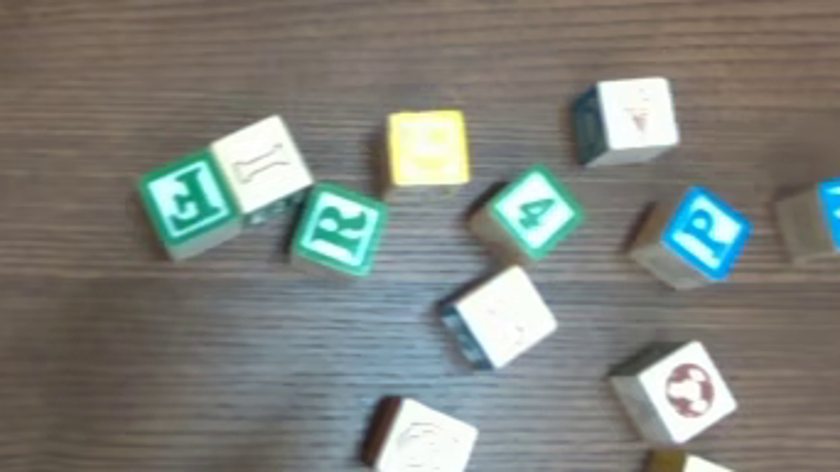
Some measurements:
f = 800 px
gripper aperture needed for the green-faced cube at (342, 224)? [cm] Tell me briefly.
Just about 3.0 cm.

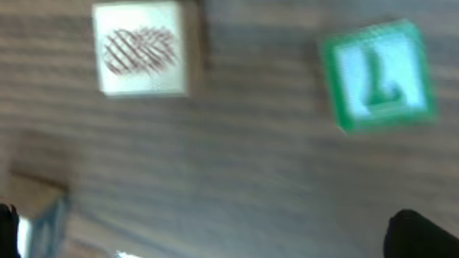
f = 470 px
gripper aperture needed for the green block at (375, 68)? [cm] Tell me briefly.
Just about 2.9 cm.

